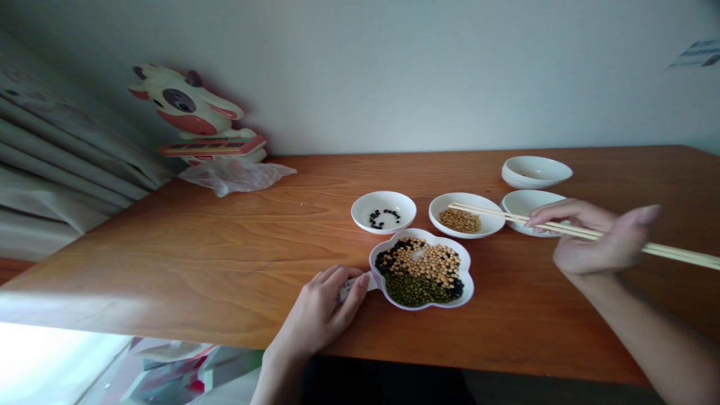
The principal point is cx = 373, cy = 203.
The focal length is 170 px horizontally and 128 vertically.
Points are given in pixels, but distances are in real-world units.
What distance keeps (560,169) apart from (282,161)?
73.6cm

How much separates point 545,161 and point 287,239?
1.945 ft

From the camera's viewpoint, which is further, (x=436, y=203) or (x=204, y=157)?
(x=204, y=157)

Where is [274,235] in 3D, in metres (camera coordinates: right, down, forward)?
(-0.198, 0.086, 0.351)

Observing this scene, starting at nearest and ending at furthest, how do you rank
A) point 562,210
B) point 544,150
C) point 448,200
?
1. point 562,210
2. point 448,200
3. point 544,150

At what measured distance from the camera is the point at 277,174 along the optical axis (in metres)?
0.48

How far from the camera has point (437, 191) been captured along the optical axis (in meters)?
0.42

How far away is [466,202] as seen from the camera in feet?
1.02

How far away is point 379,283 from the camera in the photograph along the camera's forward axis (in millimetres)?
231

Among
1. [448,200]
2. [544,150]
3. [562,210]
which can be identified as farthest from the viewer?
[544,150]

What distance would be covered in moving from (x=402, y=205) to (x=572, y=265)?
22.8cm

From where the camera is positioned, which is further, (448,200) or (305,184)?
(305,184)

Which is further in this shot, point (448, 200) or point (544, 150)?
point (544, 150)

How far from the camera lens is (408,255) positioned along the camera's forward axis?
0.29m

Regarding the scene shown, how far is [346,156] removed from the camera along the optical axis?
57.9 cm

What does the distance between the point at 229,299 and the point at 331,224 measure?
0.699 ft

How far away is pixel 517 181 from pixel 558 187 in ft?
0.60

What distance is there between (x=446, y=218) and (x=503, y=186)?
0.704 ft

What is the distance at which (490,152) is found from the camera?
521mm

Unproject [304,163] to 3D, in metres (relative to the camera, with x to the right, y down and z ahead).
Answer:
(-0.220, -0.171, 0.560)

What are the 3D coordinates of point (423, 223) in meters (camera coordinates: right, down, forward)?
(0.101, 0.056, 0.354)

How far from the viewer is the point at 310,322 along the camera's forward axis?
19.3 cm

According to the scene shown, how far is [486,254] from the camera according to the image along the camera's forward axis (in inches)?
11.65
